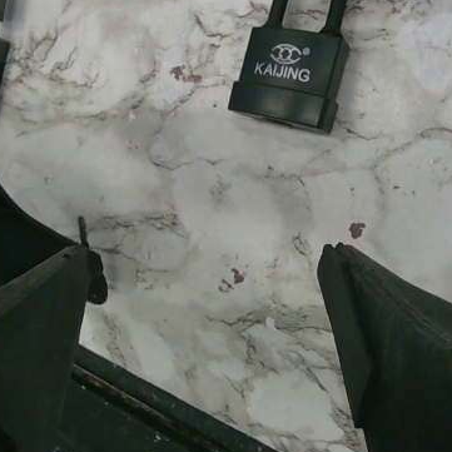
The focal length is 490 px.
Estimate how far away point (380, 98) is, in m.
0.255
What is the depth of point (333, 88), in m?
0.252
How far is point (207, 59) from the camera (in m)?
0.309
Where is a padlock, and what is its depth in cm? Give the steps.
Position in the image: (292, 70)
Edge pixels: (253, 29), (347, 53)
Size in pixels = √((347 - 253)² + (53 - 29)²) = 97 px
Physical size ≈ 5.3 cm
Depth = focal length · physical size / size in pixels = 490 · 5.3 / 97 = 26.8 cm
